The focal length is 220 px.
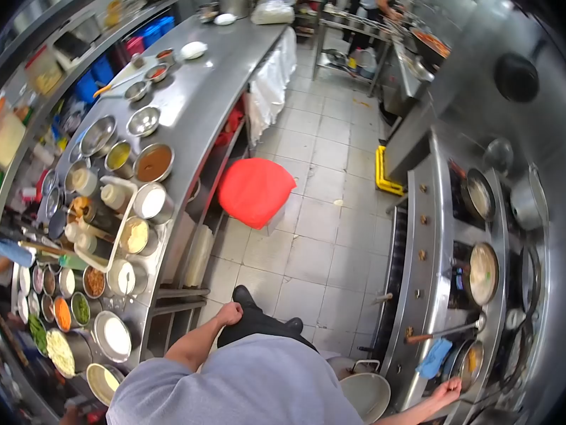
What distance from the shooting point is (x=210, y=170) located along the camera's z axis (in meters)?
1.061

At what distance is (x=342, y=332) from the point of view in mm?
1274

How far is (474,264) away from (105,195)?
1.396m

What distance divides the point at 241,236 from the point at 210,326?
0.985 m

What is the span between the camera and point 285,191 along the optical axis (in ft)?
3.793

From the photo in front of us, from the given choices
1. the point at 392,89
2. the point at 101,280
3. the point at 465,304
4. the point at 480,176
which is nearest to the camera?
the point at 101,280

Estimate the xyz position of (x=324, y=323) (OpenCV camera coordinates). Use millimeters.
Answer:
(278, 738, 1300)

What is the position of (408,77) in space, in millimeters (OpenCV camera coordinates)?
(890, -955, 1122)

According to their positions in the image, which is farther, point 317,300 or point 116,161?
point 317,300

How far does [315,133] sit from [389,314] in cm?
150.7

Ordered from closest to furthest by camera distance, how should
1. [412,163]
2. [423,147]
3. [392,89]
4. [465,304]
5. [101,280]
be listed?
1. [101,280]
2. [465,304]
3. [423,147]
4. [412,163]
5. [392,89]

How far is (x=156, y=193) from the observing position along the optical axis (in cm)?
60.1

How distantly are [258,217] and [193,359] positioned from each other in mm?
777

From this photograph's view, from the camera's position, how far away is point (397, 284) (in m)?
1.194

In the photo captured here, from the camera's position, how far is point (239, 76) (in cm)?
89.6

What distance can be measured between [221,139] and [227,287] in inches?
36.39

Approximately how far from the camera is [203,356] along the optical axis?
0.408 m

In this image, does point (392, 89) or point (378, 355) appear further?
point (392, 89)

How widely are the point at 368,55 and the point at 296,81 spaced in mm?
820

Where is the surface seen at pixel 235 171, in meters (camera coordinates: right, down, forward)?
(-0.259, -0.223, 1.158)

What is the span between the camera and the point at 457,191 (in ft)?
2.685

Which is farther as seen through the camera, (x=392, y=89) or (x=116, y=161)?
(x=392, y=89)

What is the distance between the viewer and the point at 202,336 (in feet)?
1.439
